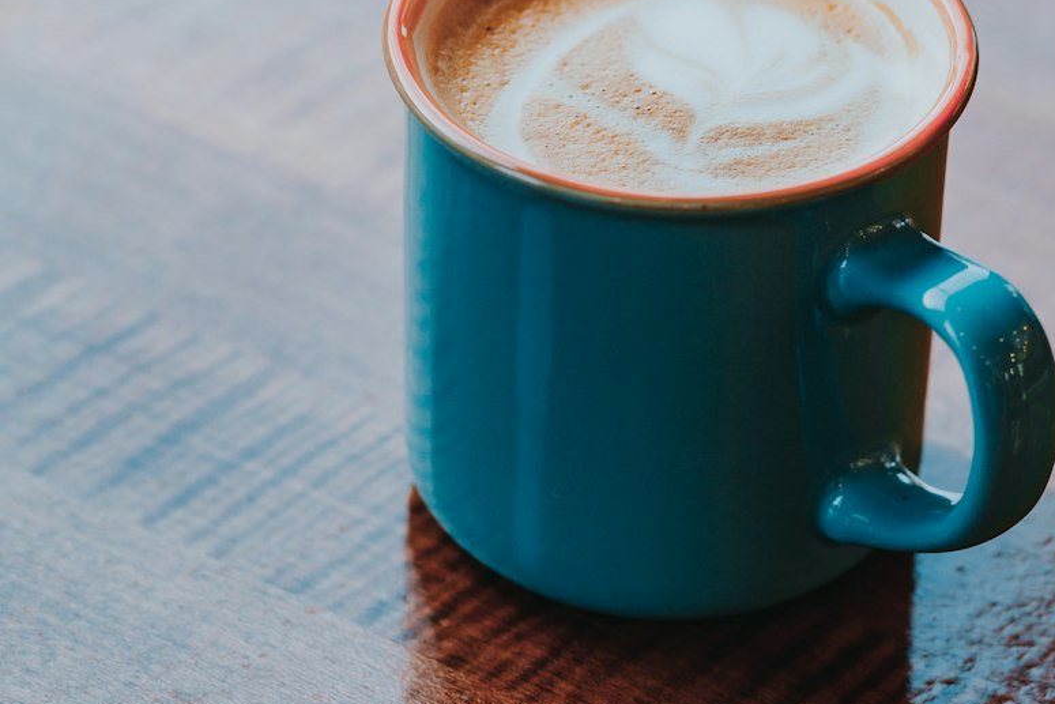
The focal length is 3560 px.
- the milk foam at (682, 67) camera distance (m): 0.55
